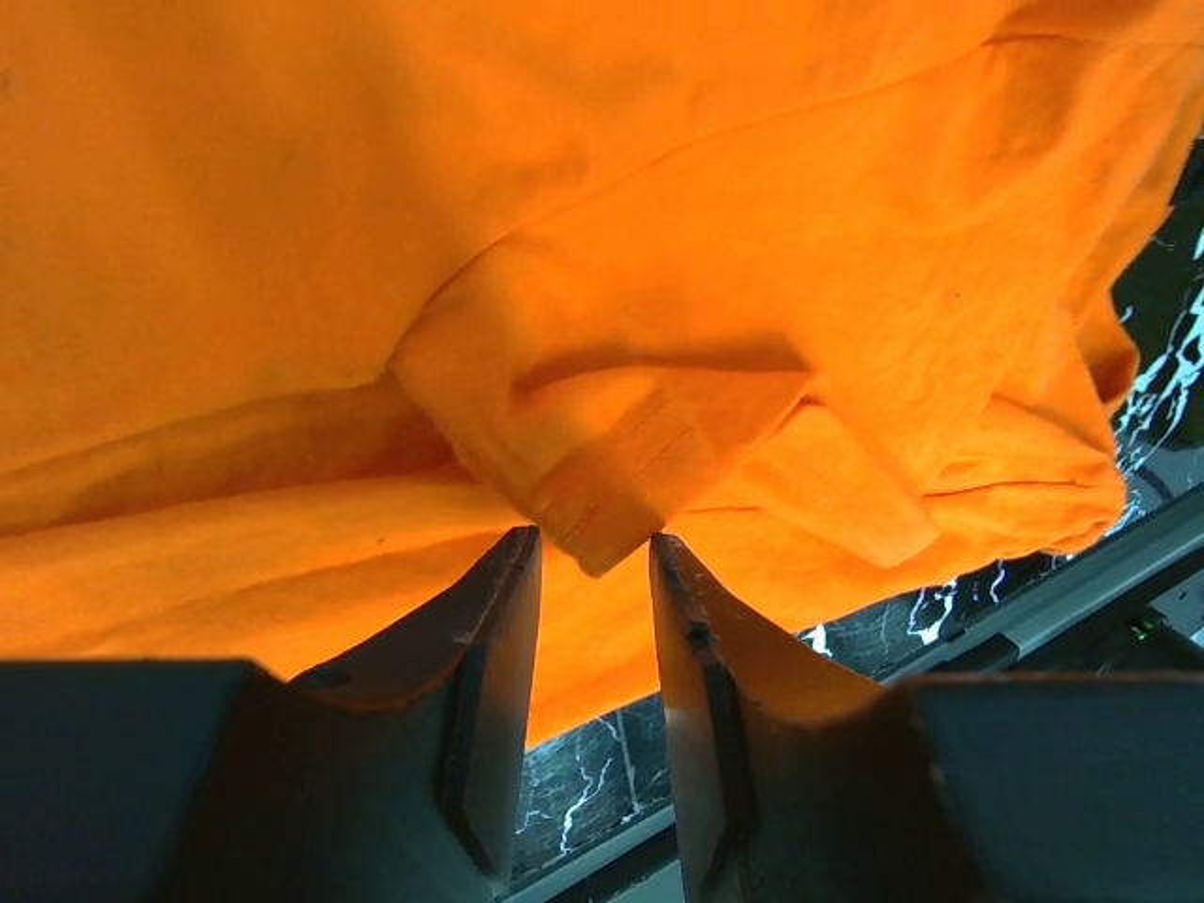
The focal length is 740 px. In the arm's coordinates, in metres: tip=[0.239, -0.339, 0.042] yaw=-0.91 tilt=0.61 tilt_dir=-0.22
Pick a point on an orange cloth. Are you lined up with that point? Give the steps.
Orange cloth: pixel (749, 277)
Going straight down, the gripper lands at: (595, 553)
Offset right in the image ≈ 0.047 m
Offset up in the image ≈ 0.047 m
Image right, in the arm's axes = (cos(yaw), sin(yaw)) = (cos(-0.91), sin(-0.91)) = (0.614, -0.790)
Image up, in the arm's axes = (-sin(yaw), cos(yaw)) = (0.790, 0.614)
Move = offset right × image right + offset up × image up = 0.047 × (0.614, -0.790) + 0.047 × (0.790, 0.614) = (0.066, -0.008) m
Target = tip + move = (0.239, -0.339) + (0.066, -0.008) = (0.305, -0.347) m
Distance to move = √(0.066² + (-0.008)²) = 0.066 m
Lined up (within 0.02 m)? 0.066 ≥ 0.02, so no
